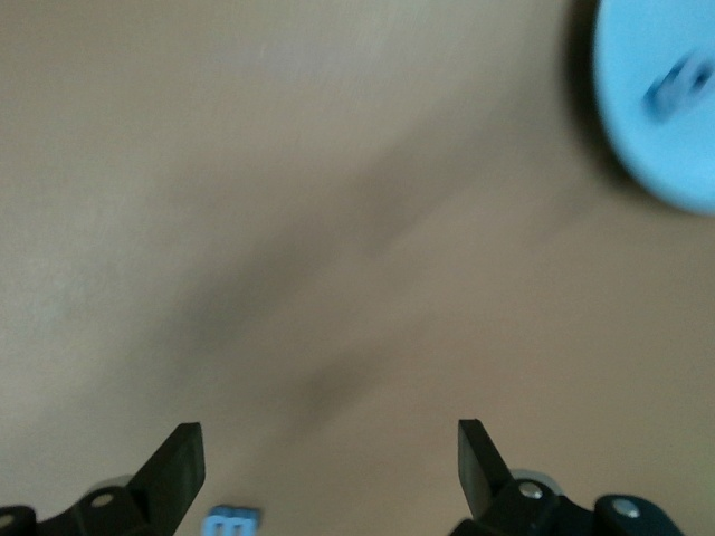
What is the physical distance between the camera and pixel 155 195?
0.240 m

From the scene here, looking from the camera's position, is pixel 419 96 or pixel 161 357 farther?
pixel 161 357

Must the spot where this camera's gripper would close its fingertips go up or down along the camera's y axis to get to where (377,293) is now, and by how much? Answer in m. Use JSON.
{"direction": "up", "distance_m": 0.045}

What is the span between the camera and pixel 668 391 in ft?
1.033

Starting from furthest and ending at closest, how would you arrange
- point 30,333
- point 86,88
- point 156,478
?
point 30,333 > point 86,88 > point 156,478

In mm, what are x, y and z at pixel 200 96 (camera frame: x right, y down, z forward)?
(-83, -91, 225)

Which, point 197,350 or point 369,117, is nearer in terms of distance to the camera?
point 369,117

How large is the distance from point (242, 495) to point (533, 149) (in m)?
0.309

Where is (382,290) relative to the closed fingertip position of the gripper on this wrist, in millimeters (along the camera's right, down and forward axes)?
(25, -47, 106)

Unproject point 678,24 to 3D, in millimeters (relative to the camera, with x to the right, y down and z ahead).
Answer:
(168, -130, 227)

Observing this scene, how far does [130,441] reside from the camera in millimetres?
294

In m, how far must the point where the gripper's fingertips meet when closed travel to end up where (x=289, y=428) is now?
0.150

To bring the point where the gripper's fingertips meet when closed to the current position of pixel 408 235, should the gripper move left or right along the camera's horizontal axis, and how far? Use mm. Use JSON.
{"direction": "right", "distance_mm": 40}

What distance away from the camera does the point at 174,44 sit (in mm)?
216

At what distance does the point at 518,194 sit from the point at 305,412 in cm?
19.8

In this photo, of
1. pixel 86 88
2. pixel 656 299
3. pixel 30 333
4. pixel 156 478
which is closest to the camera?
pixel 156 478

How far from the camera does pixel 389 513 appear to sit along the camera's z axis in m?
0.333

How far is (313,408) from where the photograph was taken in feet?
0.969

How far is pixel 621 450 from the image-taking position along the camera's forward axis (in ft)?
1.086

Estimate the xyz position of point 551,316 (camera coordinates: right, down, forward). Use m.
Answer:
(0.127, 0.031, 0.285)

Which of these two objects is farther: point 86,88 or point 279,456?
point 279,456

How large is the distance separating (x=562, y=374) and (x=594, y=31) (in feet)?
0.700

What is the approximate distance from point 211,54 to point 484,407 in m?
0.279

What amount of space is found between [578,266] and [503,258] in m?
0.051

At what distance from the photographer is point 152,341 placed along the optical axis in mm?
270

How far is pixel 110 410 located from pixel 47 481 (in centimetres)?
7.9

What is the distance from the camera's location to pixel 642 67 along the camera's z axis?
0.760 ft
